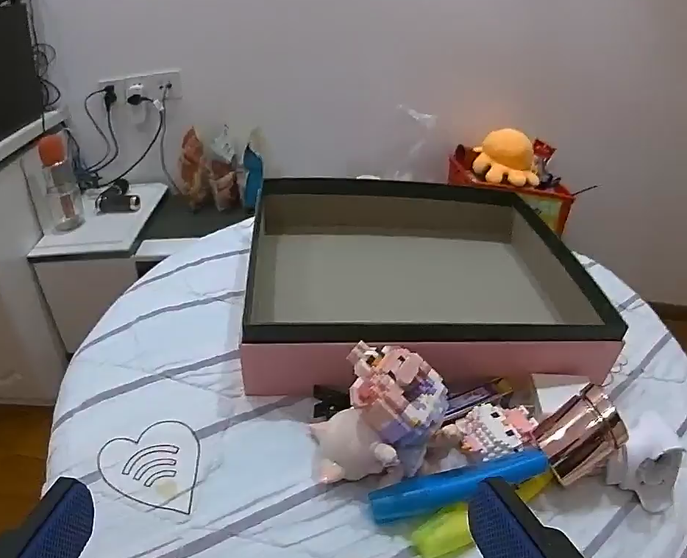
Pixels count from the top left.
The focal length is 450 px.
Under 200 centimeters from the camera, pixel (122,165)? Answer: Yep
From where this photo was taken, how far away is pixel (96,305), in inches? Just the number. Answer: 42.1
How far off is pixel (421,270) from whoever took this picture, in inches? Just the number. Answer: 16.9
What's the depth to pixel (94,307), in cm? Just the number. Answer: 107.3
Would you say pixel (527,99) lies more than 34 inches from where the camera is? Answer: Yep
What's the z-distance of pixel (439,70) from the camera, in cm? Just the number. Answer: 117.3
